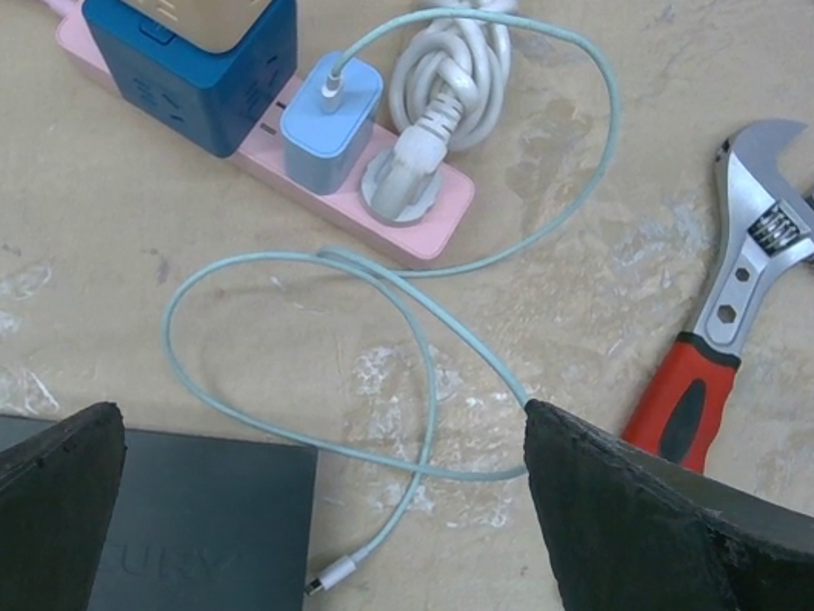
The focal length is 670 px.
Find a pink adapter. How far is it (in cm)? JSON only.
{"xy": [413, 243], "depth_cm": 28.7}
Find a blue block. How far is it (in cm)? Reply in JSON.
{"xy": [208, 93], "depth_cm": 23.9}
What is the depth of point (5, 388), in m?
0.296
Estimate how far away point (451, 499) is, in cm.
29.3
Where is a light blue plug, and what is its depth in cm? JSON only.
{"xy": [326, 136], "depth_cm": 25.0}
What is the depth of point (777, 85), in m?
0.339
